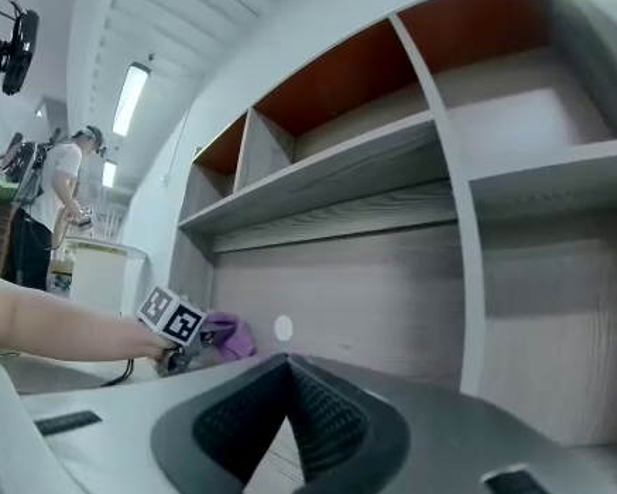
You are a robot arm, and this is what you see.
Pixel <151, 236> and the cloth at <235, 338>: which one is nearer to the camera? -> the cloth at <235, 338>
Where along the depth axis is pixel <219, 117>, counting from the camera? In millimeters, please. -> ~912 mm
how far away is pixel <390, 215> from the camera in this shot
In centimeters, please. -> ~29.3 cm
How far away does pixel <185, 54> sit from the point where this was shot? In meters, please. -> ~1.324 m
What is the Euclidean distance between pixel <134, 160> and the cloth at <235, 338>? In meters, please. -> ~3.745 m
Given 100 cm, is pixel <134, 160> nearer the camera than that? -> no
